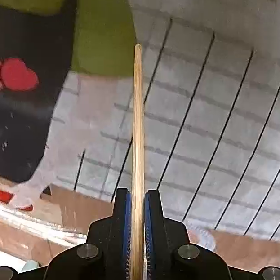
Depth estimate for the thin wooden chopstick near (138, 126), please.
~15.6 centimetres

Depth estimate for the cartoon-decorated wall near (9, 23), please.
~23.0 centimetres

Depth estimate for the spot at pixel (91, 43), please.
~23.6 centimetres

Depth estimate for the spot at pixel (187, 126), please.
~25.9 centimetres

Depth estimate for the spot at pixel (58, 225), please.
~29.7 centimetres

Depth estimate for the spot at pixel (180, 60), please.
~24.0 centimetres

